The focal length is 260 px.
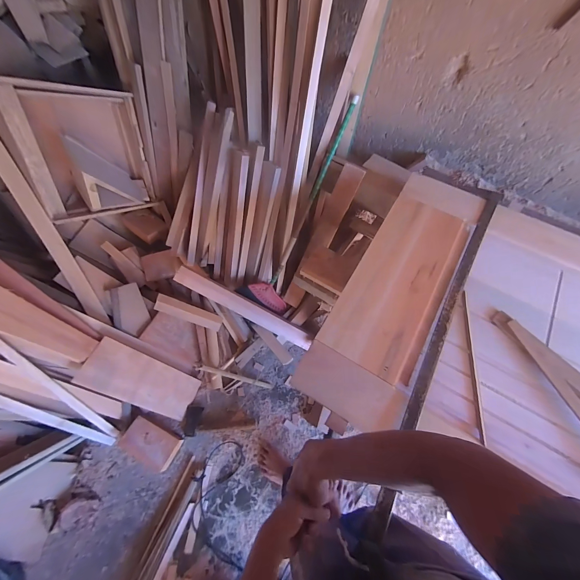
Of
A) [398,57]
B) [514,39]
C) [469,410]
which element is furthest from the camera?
[398,57]

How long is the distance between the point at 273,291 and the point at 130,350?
25.74 inches

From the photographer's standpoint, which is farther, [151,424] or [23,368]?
[151,424]

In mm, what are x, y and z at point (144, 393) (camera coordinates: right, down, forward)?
(-619, 442, 1101)

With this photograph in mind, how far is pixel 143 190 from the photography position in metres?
1.262

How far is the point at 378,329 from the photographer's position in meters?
0.623

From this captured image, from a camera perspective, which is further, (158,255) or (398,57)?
(158,255)

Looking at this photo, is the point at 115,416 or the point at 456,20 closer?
the point at 456,20

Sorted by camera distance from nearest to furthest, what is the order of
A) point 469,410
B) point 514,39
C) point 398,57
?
point 469,410 → point 514,39 → point 398,57

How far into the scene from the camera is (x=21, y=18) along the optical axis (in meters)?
0.952

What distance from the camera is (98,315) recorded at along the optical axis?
1115mm

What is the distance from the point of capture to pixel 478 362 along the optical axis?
0.595 meters

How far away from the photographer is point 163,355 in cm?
117.4

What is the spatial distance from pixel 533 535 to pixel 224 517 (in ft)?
3.828

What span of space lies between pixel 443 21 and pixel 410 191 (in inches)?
17.61

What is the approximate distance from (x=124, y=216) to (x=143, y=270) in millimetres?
316

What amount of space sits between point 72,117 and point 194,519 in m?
1.657

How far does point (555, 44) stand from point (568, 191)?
1.391 feet

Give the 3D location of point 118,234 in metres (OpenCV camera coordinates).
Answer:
(-0.886, -0.289, 1.339)

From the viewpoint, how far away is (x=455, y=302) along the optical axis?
64.7 cm

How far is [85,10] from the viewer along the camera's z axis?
43.47 inches

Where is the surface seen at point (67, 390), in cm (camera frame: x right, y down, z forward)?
(-84.0, 37.9, 97.8)

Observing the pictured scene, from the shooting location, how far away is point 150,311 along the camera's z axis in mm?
1181
